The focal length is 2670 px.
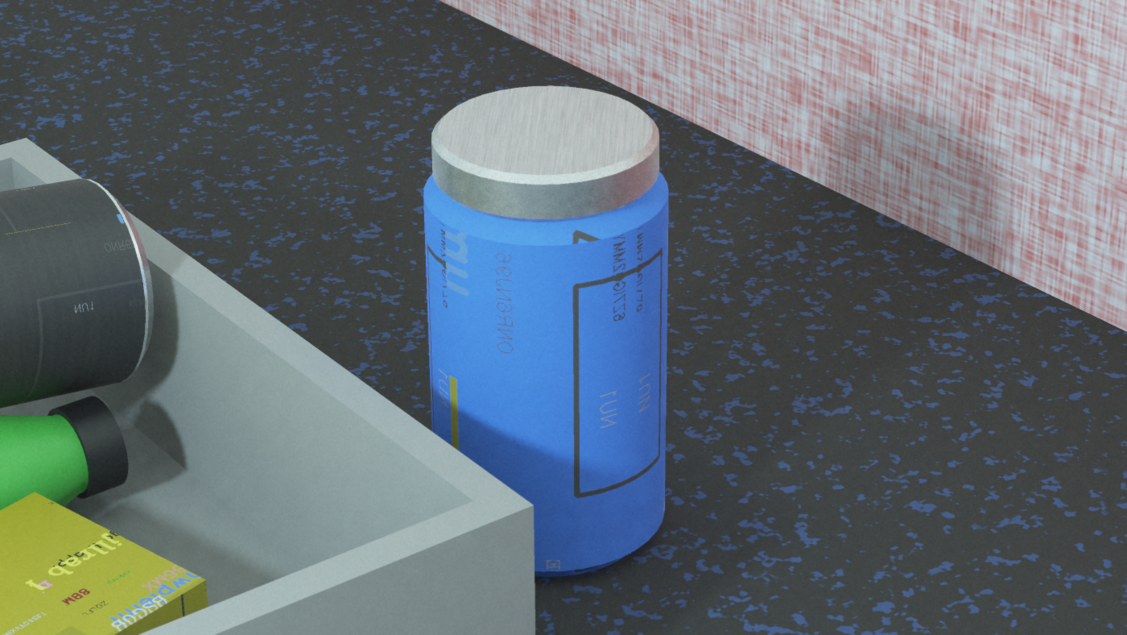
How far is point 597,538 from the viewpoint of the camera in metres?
0.813

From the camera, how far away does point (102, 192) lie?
0.833 meters

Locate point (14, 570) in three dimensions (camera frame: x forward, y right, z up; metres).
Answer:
(0.770, -0.158, -0.073)

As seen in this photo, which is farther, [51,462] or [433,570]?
[51,462]

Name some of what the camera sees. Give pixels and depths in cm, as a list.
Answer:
- jar (553, 312): 77.2 cm

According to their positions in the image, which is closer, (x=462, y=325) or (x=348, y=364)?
(x=462, y=325)

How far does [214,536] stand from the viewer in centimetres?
83.9

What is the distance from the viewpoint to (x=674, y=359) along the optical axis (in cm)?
94.2

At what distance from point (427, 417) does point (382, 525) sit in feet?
0.462

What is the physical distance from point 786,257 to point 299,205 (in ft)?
0.639

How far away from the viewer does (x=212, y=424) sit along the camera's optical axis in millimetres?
847

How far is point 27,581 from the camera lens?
765 millimetres

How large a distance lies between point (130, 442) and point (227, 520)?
0.062m

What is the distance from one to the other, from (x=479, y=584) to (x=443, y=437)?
0.336 feet

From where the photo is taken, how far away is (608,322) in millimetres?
779

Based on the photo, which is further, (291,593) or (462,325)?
(462,325)

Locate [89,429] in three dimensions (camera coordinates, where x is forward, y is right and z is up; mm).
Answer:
(832, -148, -35)

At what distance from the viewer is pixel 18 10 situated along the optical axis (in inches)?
48.72
